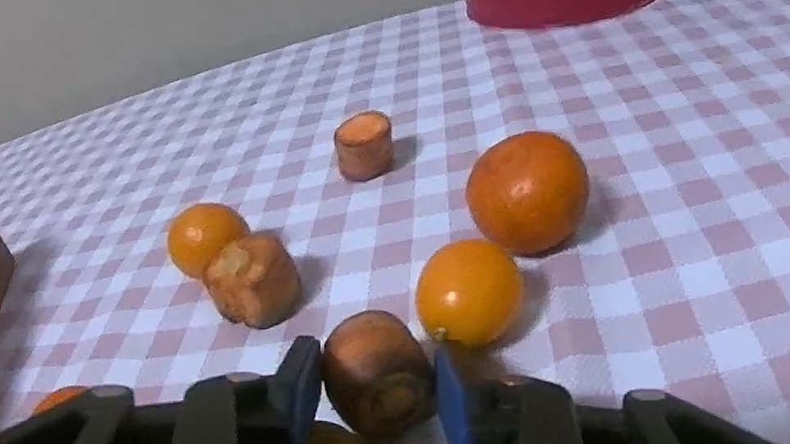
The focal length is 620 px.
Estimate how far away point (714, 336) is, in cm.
15.0
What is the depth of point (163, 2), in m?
0.539
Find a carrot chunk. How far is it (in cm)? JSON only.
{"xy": [375, 385], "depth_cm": 13.0}
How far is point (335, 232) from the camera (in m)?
0.253
